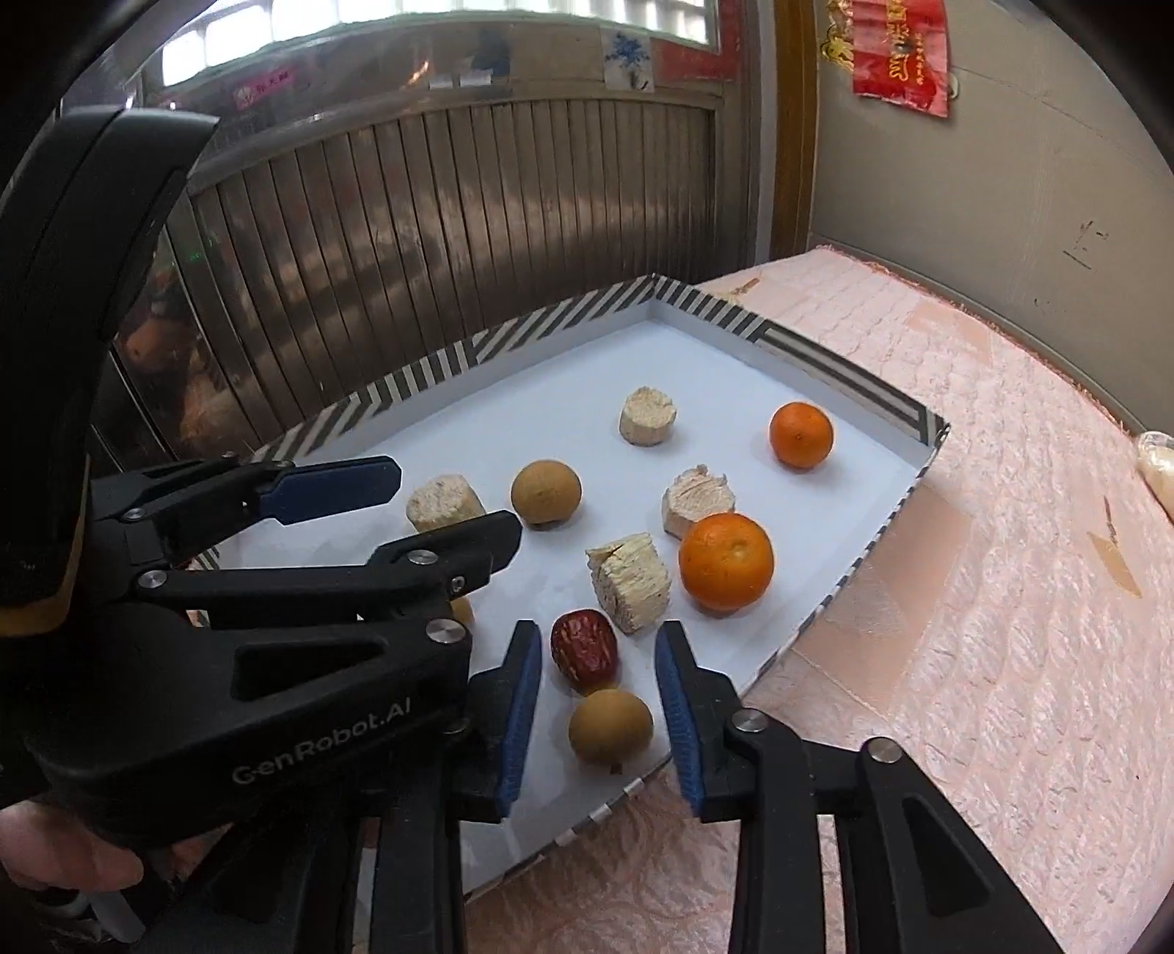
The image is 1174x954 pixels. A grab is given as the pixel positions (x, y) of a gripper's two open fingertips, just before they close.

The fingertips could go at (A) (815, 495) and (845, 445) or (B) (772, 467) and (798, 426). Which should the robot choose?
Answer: B

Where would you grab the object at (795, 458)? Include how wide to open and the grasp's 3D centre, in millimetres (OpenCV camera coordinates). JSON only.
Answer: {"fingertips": [[725, 422], [867, 467]], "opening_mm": 78, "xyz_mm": [104, -39, 207]}

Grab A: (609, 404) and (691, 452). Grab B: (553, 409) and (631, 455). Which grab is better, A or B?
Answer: A

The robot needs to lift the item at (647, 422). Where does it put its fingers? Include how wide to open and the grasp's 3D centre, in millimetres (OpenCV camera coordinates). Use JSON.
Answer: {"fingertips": [[599, 424], [696, 429]], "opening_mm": 49, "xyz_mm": [29, -48, 223]}

